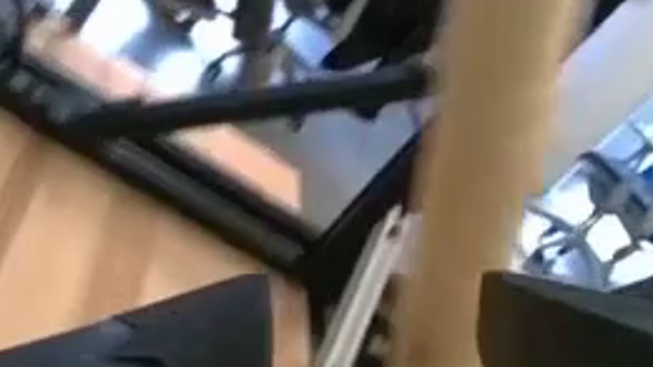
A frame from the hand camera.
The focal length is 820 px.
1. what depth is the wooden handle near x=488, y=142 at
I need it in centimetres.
11.0 centimetres from the camera.
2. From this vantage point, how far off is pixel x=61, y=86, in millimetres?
Roughly 608 millimetres from the viewpoint.
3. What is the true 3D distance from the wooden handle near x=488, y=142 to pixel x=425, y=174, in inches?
The distance is about 0.5 inches.
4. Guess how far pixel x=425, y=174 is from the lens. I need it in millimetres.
About 118 millimetres.
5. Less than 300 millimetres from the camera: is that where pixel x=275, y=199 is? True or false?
false
